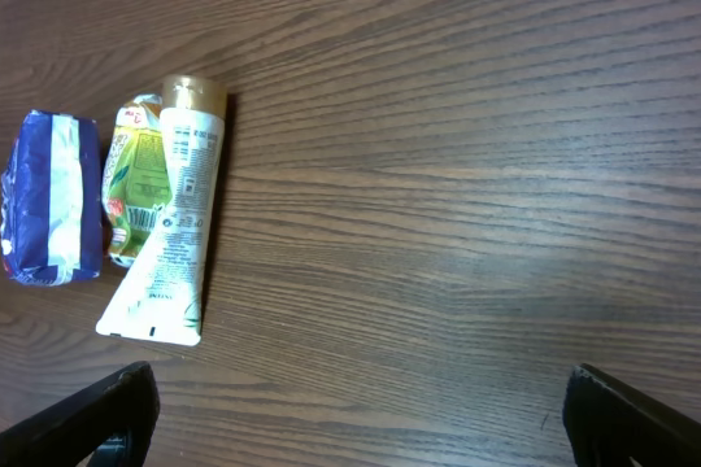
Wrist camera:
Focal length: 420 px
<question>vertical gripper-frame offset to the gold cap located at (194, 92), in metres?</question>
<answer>0.036 metres up</answer>
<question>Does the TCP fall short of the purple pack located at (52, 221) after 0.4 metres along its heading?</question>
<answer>nope</answer>
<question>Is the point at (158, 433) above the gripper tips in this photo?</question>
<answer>nope</answer>
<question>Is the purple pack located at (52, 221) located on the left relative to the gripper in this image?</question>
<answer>yep</answer>
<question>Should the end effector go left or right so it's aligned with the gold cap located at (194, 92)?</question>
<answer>left</answer>
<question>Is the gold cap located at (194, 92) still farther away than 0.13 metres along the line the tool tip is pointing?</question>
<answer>yep</answer>
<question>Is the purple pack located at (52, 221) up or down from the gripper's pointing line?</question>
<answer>down</answer>
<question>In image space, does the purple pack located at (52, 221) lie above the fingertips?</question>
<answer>yep</answer>
